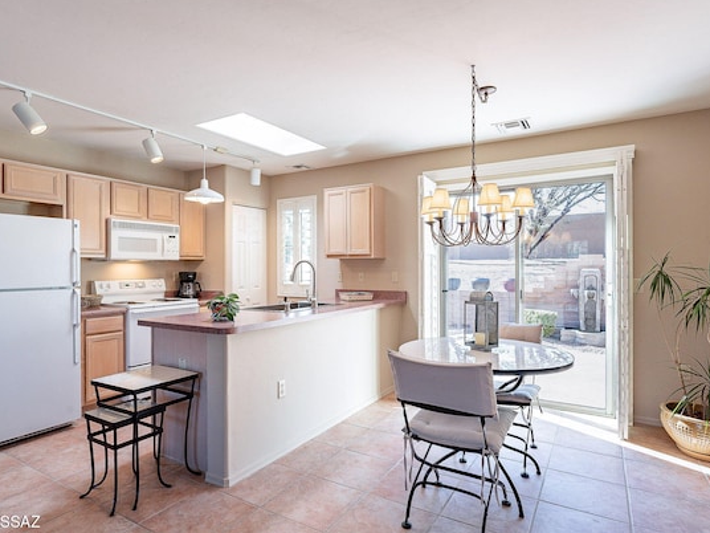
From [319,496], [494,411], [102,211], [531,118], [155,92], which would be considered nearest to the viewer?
[494,411]

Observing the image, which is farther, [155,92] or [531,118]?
[531,118]

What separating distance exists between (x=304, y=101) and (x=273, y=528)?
8.86 feet

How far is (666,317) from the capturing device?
3.49m

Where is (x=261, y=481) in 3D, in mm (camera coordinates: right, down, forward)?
(-570, 1310, 2652)

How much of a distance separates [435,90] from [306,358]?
2.13 metres

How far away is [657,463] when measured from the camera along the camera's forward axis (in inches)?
115

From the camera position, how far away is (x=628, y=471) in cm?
282

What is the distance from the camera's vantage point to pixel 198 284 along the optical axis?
5299 millimetres

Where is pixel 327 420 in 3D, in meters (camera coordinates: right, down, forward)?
(-0.22, 1.25, 3.53)

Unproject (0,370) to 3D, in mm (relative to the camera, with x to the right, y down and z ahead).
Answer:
(-2510, 736, 3050)

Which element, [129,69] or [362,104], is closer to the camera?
[129,69]

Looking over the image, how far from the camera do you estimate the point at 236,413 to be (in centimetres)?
266

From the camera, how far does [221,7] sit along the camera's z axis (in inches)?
79.6

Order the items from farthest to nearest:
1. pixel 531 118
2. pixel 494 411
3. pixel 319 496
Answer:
pixel 531 118 > pixel 319 496 > pixel 494 411

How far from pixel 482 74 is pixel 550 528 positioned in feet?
8.46

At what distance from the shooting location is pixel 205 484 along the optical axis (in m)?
2.60

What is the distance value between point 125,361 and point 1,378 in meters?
1.13

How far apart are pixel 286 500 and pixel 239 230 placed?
3500mm

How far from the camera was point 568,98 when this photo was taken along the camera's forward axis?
10.3 ft

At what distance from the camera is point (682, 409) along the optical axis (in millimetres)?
3100

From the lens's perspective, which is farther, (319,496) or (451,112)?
(451,112)

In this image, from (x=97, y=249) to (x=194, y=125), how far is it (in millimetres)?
1695
